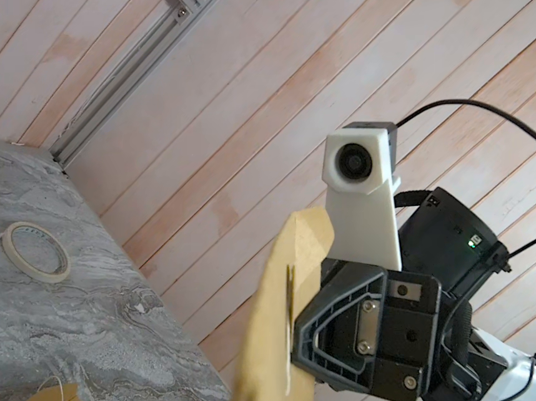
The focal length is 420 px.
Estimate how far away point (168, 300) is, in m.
0.829
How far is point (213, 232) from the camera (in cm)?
80.8
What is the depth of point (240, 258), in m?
0.807
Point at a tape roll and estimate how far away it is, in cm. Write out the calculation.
Position in the image: (53, 277)
Opposite edges: (10, 225), (62, 280)
Apparent span = sqrt((62 - 10)**2 + (280 - 225)**2) = 76 px
Actual span ~ 9.5 cm
Depth = focal length * actual span / apparent span = 420 * 9.5 / 76 = 52.5 cm
